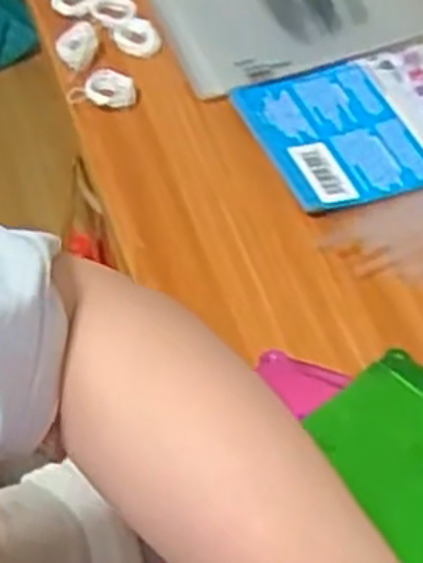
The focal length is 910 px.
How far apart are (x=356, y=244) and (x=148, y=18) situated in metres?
0.241

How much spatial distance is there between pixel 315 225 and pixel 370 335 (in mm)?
83

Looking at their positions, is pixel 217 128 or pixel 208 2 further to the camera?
pixel 208 2

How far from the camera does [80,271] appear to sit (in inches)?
15.65

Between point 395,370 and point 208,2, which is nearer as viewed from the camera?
point 395,370

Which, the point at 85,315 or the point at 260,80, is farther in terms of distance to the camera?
the point at 260,80

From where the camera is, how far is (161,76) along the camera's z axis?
2.125 ft

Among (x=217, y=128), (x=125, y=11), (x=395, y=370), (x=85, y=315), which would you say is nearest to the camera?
(x=85, y=315)

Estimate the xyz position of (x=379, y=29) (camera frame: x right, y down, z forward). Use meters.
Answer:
(0.111, -0.165, 0.658)

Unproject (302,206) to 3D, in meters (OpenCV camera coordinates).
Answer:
(0.053, -0.042, 0.560)

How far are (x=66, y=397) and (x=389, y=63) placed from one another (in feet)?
1.233

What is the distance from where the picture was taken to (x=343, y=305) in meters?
0.519

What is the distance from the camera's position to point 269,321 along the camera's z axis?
51.6 centimetres

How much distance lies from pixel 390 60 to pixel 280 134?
104 millimetres

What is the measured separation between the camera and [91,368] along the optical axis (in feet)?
1.193

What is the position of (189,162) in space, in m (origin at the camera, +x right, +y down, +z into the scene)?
(-0.015, -0.073, 0.592)

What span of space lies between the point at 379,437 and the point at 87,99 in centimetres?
30.2

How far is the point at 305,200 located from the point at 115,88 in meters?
0.154

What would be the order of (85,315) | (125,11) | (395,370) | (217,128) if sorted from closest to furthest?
(85,315)
(395,370)
(217,128)
(125,11)

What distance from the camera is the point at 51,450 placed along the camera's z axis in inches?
27.64

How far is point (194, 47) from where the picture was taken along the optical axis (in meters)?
0.660

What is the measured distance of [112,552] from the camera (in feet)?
2.079

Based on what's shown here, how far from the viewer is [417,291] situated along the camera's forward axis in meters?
0.524
